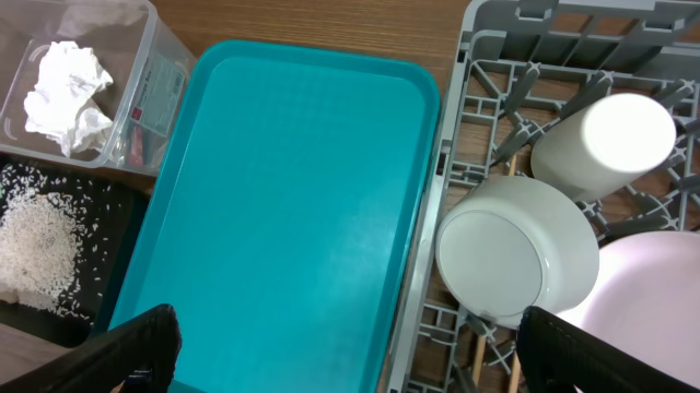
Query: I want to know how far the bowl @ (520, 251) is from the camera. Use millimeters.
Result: roughly 239 millimeters
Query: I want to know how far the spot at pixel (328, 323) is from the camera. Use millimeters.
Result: roughly 364 millimeters
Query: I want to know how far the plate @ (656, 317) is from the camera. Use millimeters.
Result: roughly 261 millimeters
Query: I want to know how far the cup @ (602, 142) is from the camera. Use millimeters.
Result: roughly 240 millimeters
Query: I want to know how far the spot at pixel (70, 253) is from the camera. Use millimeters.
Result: roughly 441 millimeters
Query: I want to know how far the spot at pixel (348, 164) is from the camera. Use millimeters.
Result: roughly 392 millimeters
